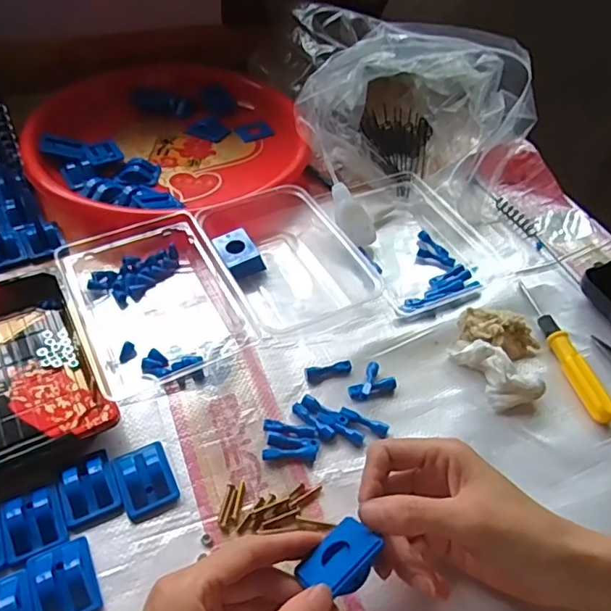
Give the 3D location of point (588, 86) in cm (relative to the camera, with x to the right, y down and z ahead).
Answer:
(71.5, -55.4, 138.8)

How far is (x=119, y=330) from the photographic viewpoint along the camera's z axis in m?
0.455

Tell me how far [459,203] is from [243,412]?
31.7cm

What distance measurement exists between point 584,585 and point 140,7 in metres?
0.760

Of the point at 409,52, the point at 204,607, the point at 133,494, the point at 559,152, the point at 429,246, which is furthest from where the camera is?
the point at 559,152

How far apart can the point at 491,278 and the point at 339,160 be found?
8.74 inches

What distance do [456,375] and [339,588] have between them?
0.210 m

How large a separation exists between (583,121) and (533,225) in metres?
1.099

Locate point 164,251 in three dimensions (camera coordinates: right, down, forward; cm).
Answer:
(-12.7, -4.9, 50.3)

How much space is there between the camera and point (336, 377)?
43.6 cm

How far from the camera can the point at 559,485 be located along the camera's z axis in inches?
14.94

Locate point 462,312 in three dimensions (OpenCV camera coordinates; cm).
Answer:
(13.6, 0.6, 47.8)

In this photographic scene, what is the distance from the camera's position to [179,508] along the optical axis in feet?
1.185

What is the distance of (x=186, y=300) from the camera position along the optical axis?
0.481m

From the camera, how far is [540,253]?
0.557 m

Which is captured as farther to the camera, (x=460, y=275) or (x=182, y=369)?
(x=460, y=275)

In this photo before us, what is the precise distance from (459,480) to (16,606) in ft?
0.828

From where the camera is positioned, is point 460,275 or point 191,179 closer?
point 460,275

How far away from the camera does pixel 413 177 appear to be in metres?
0.575

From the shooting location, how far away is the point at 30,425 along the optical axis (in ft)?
1.273

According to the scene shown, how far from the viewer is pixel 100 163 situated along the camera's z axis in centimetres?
58.8

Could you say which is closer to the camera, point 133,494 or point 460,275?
point 133,494

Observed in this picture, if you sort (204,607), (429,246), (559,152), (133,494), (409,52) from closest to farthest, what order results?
(204,607) < (133,494) < (429,246) < (409,52) < (559,152)
